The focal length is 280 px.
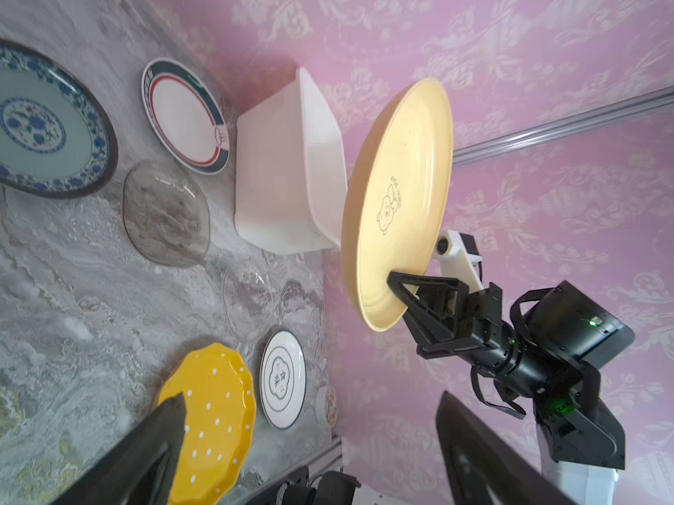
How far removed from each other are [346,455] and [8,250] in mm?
855

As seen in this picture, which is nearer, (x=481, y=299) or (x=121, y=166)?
(x=481, y=299)

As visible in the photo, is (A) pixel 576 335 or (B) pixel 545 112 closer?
(A) pixel 576 335

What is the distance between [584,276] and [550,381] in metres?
0.550

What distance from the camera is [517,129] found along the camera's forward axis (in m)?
0.848

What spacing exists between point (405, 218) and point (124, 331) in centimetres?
35.2

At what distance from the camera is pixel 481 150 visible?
2.896 ft

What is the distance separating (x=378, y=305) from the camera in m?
0.290

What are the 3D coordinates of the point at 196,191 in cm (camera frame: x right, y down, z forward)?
(-24.5, -10.0, 47.0)

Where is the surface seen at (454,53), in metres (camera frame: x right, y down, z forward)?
(0.243, -0.392, 0.617)

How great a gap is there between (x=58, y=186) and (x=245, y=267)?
323 millimetres

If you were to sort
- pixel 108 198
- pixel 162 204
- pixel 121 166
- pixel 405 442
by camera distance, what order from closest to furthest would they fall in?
pixel 108 198, pixel 121 166, pixel 162 204, pixel 405 442

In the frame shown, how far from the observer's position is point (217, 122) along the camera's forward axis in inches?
21.15

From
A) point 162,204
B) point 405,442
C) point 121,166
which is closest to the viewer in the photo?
point 121,166

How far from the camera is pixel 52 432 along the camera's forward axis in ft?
0.809

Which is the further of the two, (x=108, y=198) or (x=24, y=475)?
(x=108, y=198)

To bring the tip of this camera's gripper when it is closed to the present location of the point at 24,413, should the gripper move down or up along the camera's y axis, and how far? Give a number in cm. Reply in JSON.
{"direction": "down", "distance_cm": 8.7}

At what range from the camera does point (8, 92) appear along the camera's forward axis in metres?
0.250

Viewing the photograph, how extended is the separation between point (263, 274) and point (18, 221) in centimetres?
40.6

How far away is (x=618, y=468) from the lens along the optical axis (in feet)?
1.017

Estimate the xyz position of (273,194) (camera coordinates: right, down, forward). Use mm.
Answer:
(-124, -104, 535)

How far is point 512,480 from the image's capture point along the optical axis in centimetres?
6.5

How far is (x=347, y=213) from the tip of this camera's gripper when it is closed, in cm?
13.0

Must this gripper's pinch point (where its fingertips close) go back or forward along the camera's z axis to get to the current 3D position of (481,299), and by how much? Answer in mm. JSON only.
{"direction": "forward", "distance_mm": 209}

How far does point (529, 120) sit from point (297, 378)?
0.876m

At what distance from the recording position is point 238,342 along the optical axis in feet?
1.661

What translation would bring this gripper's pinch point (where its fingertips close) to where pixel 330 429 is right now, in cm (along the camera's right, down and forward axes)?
(-1.3, 39.8, 68.1)
